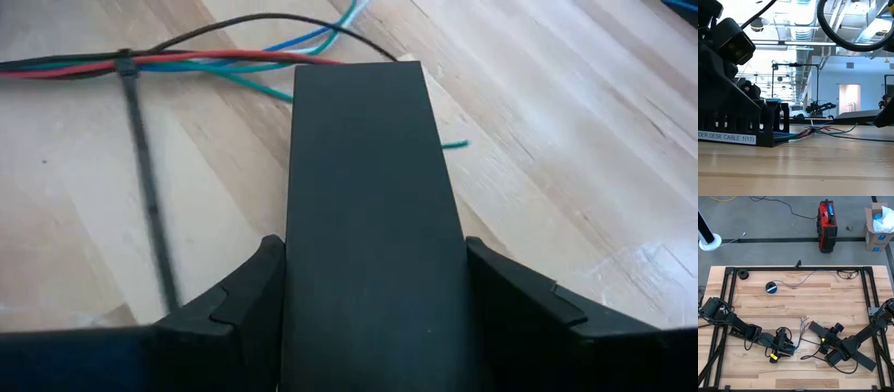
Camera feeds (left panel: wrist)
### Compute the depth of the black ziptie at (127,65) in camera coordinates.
142 mm.

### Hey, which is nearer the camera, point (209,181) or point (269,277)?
Point (269,277).

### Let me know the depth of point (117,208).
119 mm.

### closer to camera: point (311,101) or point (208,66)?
Point (311,101).

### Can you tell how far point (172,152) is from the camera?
134 mm.

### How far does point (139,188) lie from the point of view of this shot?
124 mm.

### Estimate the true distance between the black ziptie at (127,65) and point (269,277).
121 mm.

